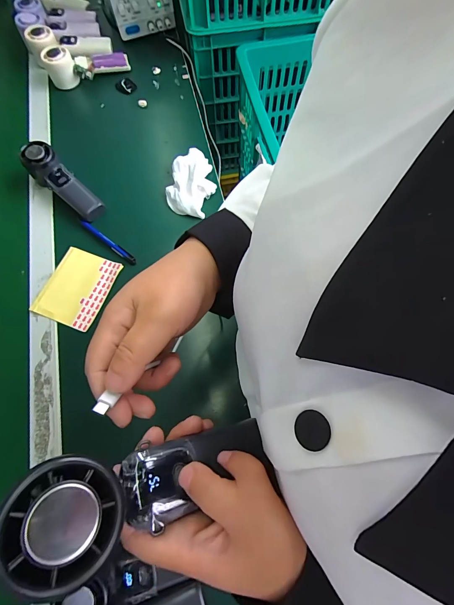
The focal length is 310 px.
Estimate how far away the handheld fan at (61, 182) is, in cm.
53.4
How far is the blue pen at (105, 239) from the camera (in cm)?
50.9
